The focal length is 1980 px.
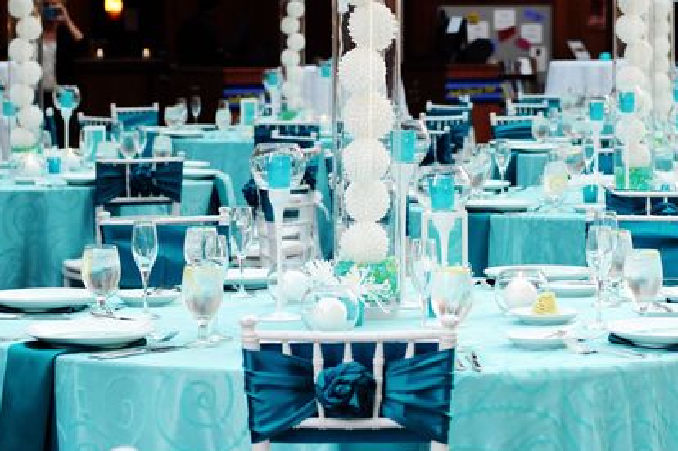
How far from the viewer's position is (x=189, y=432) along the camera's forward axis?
4109 millimetres

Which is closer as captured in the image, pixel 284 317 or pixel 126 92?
pixel 284 317

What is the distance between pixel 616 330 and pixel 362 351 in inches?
34.1

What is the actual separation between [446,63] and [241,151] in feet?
24.6

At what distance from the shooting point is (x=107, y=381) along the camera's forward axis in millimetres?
4204

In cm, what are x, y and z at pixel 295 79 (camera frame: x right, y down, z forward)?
(-29, -99, 1339)

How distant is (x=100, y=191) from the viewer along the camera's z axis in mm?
8541

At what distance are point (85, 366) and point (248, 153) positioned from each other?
7900 mm

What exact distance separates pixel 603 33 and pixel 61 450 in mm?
18938

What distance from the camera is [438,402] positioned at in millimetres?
3603

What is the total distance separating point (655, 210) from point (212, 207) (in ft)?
10.9

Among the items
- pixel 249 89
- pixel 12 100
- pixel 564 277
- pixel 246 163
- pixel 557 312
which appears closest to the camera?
pixel 557 312

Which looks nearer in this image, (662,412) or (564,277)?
(662,412)

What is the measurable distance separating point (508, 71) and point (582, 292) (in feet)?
56.6

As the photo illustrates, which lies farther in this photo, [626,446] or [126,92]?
[126,92]

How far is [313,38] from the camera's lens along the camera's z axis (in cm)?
2439

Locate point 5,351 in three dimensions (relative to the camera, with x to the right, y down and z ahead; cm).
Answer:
(-73, 28, 440)

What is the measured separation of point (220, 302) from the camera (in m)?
4.26

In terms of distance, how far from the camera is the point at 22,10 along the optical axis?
10151 mm

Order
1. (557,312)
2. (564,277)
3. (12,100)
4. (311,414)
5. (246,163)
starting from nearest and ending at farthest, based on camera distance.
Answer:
(311,414) → (557,312) → (564,277) → (12,100) → (246,163)

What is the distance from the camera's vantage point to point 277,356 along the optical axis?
3624 millimetres

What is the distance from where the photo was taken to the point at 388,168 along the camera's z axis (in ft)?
15.8

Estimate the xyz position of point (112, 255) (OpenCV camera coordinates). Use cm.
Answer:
(-52, 7, 460)
